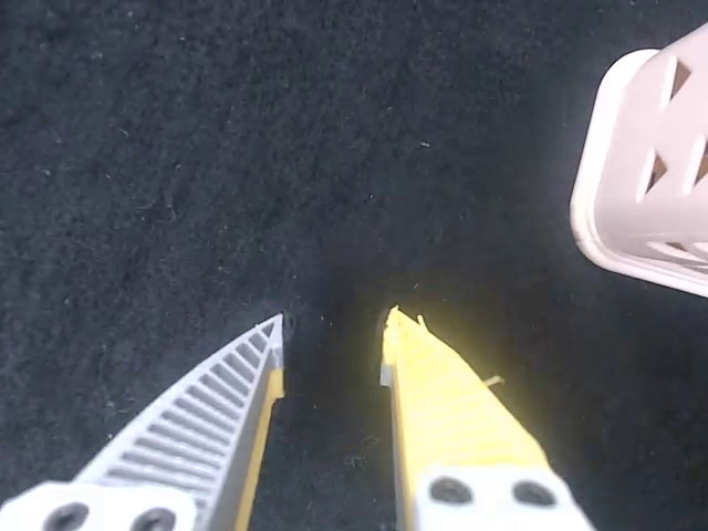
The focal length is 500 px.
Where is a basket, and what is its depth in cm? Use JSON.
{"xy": [642, 166], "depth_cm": 13.8}
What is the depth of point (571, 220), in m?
0.161
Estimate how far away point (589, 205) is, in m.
0.156
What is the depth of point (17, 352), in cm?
13.8
